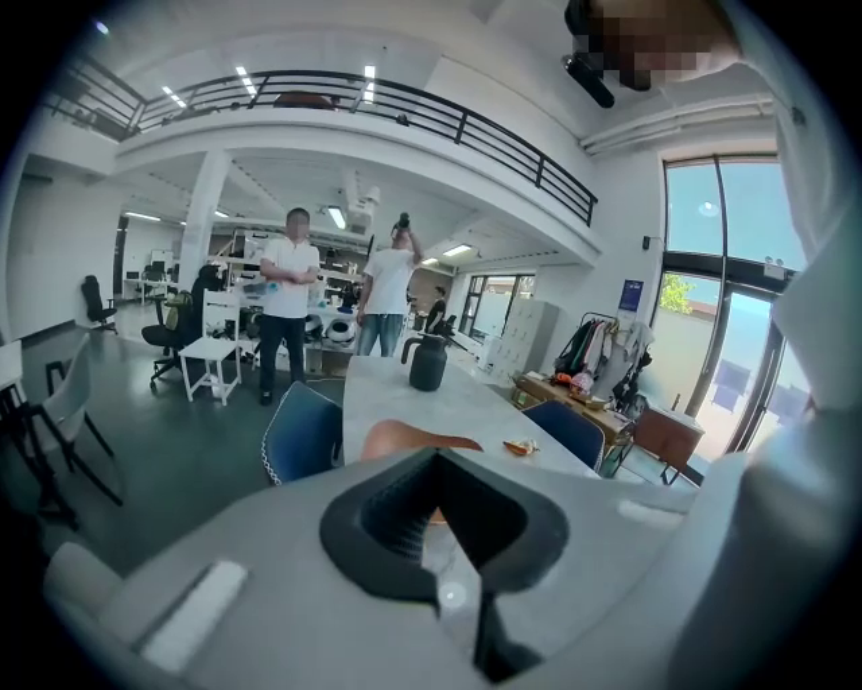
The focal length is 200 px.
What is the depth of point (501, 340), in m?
4.180
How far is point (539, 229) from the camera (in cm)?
225.4
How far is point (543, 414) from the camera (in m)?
0.784
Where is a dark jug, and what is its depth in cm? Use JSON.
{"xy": [428, 360], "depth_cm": 76.1}
